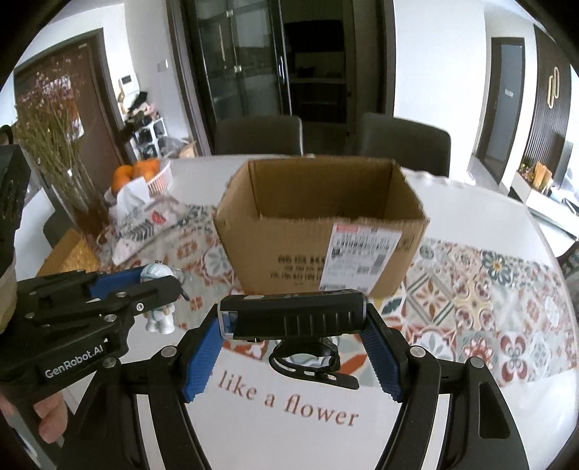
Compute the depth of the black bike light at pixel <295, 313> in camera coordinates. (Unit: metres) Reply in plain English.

The range from the camera to the black bike light at pixel <295, 313> is 0.101 m.

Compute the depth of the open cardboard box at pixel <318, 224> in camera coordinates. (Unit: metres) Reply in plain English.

The range from the camera to the open cardboard box at pixel <318, 224> is 0.221 m.

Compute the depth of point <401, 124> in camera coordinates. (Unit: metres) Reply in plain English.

The range from the camera to point <401, 124> is 0.657 m.

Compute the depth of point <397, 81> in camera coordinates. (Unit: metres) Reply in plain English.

The range from the camera to point <397, 81> is 0.936 m.

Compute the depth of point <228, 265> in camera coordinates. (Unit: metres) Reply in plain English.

The range from the camera to point <228, 265> is 0.392 m.

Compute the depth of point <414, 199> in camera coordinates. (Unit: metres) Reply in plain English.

The range from the camera to point <414, 199> is 0.233 m.

